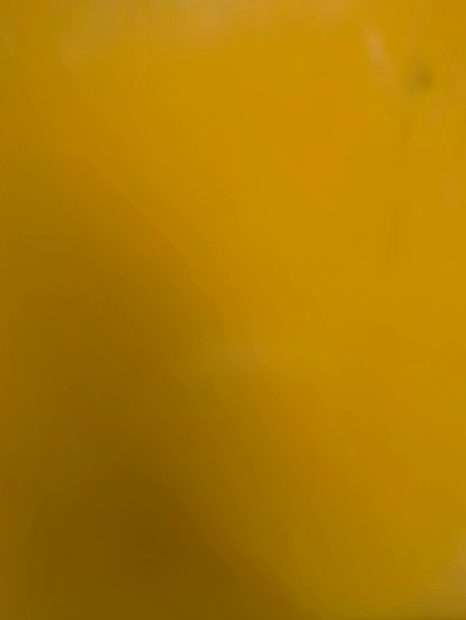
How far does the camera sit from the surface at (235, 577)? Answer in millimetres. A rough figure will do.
100mm
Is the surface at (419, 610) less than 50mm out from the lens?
No
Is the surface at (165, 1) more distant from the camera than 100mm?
No
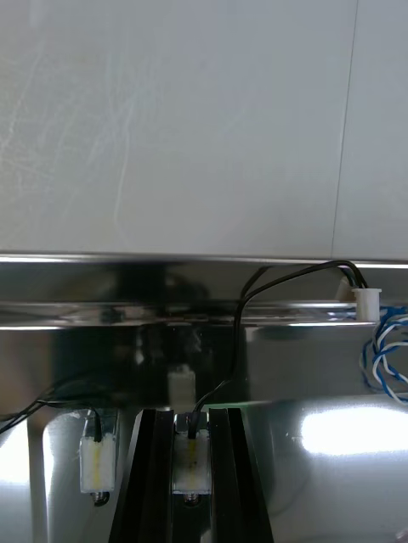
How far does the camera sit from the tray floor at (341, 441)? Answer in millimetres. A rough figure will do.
133mm
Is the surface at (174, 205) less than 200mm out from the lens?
Yes
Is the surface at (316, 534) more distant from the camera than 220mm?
No
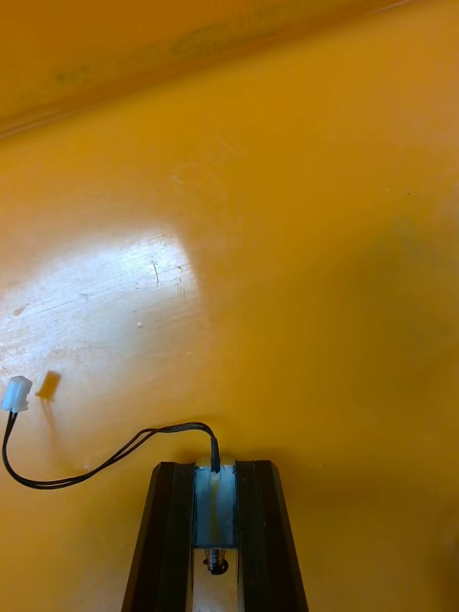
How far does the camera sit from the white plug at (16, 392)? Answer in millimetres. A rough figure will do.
106mm
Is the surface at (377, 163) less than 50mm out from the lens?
No
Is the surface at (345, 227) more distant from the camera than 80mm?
Yes
